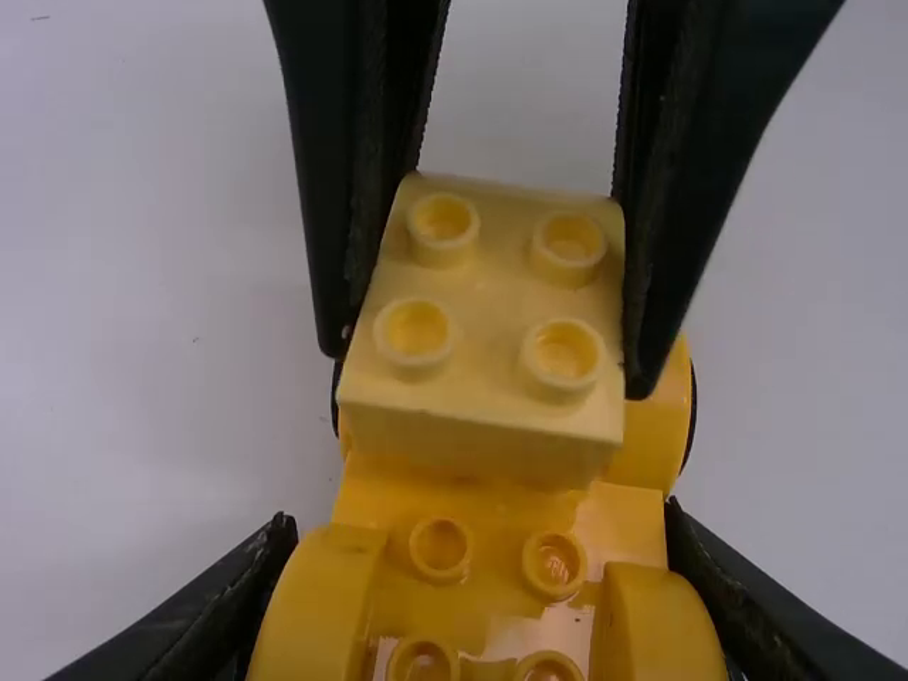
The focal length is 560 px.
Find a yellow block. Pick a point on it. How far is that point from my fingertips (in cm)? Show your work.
Where the fingertips would meet: at (469, 546), depth: about 9.5 cm
Yellow block: at (484, 372), depth: about 7.0 cm
Ahead = object depth - fingertip depth = 7.0 - 9.5 = -2.5 cm
Right of the fingertips: about 0.2 cm
Down from the fingertips: about -3.1 cm
Straight-line distance = sqrt(ahead^2 + right^2 + down^2) = sqrt((-2.5)^2 + 0.2^2 + (-3.1)^2) = 4.0 cm
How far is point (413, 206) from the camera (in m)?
0.08
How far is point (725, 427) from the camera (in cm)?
11.9
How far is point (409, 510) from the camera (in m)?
0.09
